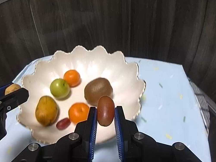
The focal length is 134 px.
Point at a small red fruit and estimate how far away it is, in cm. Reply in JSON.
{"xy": [62, 124], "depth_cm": 24.7}
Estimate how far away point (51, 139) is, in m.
0.203
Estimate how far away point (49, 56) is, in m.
0.478
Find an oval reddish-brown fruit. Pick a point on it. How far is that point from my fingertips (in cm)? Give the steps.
Where the fingertips would meet: pixel (106, 111), depth ≈ 12.9 cm
Oval reddish-brown fruit: pixel (106, 112), depth ≈ 11.4 cm
Forward = object depth − fingertip depth = 11.4 − 12.9 = -1.5 cm
Right of the fingertips ≈ 0.0 cm
Down from the fingertips ≈ -0.3 cm
Distance = √(forward² + right² + down²) = √((-1.5)² + 0.0² + (-0.3)²) = 1.5 cm
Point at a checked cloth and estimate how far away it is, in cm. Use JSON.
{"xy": [201, 106], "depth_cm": 26.5}
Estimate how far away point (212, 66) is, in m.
0.294
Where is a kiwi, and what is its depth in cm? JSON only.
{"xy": [98, 92], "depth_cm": 27.2}
